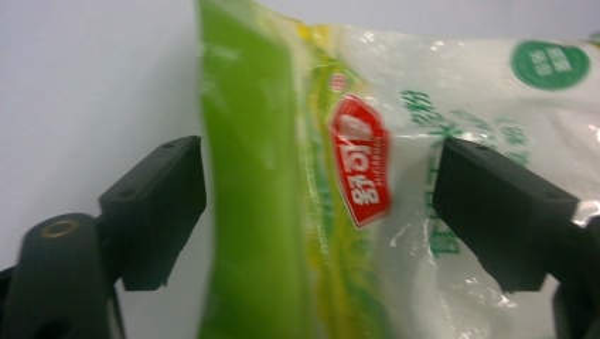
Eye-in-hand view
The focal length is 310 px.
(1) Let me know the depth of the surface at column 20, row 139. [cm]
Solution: 12.4
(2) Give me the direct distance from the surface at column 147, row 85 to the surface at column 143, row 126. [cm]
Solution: 2.1
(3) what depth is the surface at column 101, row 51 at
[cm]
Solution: 14.3
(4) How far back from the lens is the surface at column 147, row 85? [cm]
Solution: 14.0
